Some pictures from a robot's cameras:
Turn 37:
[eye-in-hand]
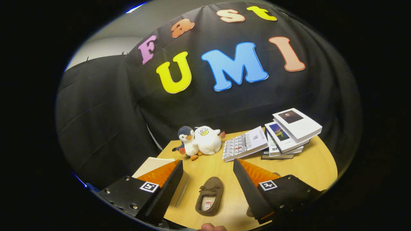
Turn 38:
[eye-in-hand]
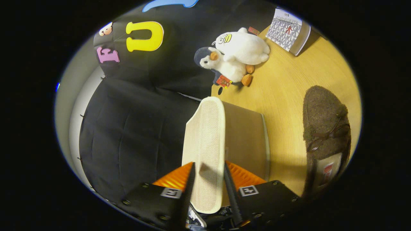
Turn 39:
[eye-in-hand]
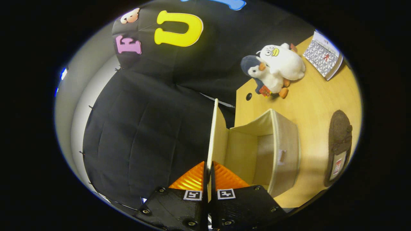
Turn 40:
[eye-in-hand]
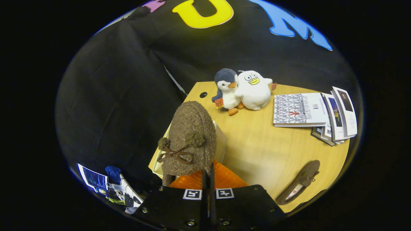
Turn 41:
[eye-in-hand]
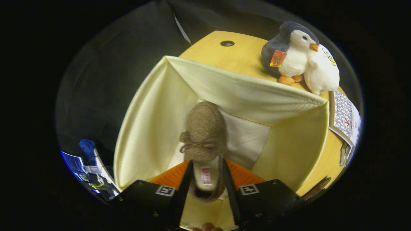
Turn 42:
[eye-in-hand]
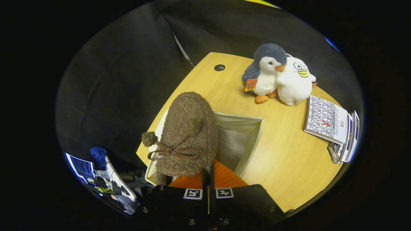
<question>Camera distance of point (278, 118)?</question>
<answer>~31.4 cm</answer>
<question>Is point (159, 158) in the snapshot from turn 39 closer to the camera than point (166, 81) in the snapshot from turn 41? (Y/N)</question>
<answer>N</answer>
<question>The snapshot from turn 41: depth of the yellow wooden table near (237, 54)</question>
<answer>~28.6 cm</answer>
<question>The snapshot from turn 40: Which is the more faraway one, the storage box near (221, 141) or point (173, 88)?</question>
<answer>point (173, 88)</answer>
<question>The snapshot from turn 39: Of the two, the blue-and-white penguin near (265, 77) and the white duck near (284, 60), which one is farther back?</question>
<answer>the blue-and-white penguin</answer>
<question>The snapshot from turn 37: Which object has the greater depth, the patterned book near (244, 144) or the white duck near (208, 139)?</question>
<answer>the white duck</answer>
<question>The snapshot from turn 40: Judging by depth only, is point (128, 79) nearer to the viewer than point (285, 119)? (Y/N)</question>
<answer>N</answer>
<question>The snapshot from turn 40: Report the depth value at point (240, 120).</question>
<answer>~47.6 cm</answer>
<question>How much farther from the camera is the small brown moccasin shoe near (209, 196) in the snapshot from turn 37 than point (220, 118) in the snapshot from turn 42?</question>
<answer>10.1 cm</answer>
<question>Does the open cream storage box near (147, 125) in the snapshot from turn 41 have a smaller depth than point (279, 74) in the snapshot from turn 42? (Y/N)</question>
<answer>Y</answer>
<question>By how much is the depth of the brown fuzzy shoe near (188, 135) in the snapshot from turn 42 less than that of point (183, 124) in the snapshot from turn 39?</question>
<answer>75.8 cm</answer>
